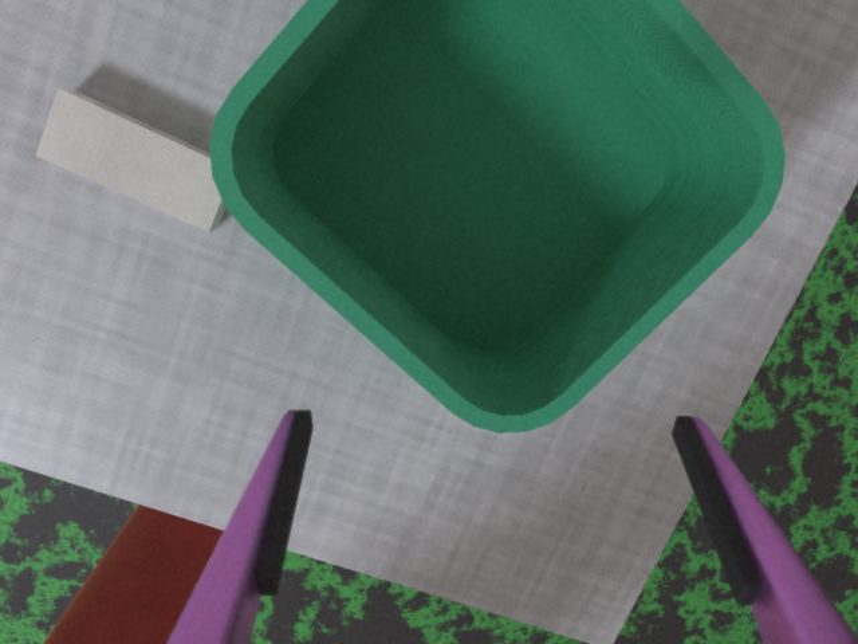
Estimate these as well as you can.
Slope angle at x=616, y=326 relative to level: 90°
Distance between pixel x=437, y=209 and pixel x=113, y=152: 10.8 cm
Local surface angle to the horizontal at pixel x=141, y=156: 0°
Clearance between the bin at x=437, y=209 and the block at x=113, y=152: 0.6 cm
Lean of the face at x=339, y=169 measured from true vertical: 90°
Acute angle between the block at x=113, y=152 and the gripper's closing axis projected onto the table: 25°
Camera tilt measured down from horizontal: 75°
